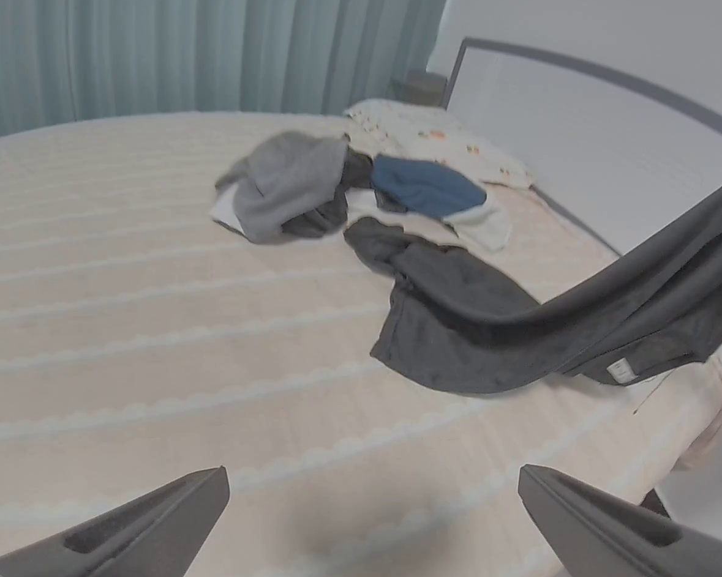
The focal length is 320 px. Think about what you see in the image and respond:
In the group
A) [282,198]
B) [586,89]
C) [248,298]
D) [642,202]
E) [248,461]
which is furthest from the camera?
[586,89]

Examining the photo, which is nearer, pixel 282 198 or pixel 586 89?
pixel 282 198

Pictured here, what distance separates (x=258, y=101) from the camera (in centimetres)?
133.8

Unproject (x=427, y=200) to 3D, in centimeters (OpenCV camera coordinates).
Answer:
(12.3, -16.5, 57.7)

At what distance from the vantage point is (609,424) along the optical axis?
0.966 feet

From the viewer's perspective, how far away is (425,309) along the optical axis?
15.00 inches

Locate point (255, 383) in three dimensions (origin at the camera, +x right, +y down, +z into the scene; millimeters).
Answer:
(-97, 85, 272)

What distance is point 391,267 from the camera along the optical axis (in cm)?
42.7

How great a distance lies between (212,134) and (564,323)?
0.951 meters

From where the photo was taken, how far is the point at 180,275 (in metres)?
0.361

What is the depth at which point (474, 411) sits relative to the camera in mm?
289

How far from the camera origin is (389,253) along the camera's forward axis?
0.432 m

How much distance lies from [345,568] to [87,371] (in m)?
0.283

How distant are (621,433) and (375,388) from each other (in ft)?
1.021

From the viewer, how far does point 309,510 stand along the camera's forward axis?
0.197 m

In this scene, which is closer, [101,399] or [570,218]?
[101,399]

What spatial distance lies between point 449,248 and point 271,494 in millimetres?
406

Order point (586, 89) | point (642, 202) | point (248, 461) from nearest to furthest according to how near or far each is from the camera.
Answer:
1. point (248, 461)
2. point (642, 202)
3. point (586, 89)

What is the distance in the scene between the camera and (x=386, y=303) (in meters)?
0.389

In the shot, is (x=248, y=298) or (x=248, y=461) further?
(x=248, y=298)

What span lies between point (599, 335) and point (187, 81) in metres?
1.658

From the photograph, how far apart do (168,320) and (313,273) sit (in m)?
0.184

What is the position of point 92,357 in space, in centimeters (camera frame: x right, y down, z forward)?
(-26.3, 6.2, 25.0)
